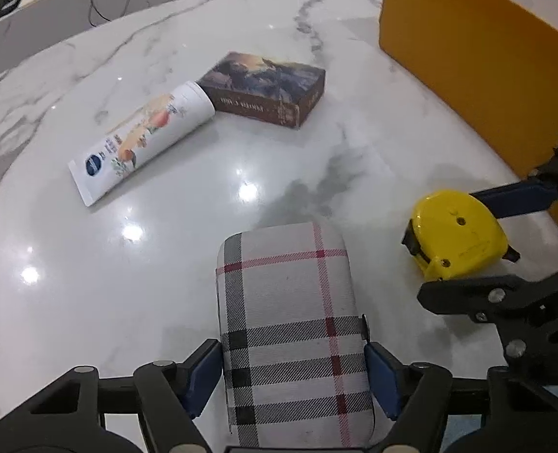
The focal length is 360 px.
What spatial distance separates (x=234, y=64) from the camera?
0.911 feet

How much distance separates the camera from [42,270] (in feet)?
0.662

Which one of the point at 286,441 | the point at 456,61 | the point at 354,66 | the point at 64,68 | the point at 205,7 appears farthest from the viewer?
the point at 205,7

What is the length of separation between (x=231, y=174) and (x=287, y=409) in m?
0.157

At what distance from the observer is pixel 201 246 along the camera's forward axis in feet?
0.677

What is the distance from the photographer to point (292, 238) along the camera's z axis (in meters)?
0.159

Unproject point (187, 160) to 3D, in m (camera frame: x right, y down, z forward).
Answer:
(-0.064, -0.047, 0.247)

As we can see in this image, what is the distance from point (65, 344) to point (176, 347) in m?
0.070

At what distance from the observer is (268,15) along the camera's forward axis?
39.5cm

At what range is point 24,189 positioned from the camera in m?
0.246

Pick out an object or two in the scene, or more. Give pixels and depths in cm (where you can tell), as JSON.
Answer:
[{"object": "large orange bin", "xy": [512, 58], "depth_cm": 19.5}, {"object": "plaid glasses case", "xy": [294, 306]}, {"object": "marble table", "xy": [26, 210], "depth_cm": 23.3}, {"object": "white cream tube", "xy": [143, 137], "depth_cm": 23.6}, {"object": "dark box", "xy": [265, 88], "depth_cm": 25.5}]

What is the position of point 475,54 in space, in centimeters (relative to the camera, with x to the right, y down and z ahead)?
(14.6, -13.6, 22.5)

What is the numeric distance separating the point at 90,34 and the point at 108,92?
212mm

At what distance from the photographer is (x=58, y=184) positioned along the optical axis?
0.803 feet

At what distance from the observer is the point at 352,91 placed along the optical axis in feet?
0.952

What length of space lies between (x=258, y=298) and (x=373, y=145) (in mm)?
154

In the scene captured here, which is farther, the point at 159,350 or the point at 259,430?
the point at 159,350

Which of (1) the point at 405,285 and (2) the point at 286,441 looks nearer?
(2) the point at 286,441
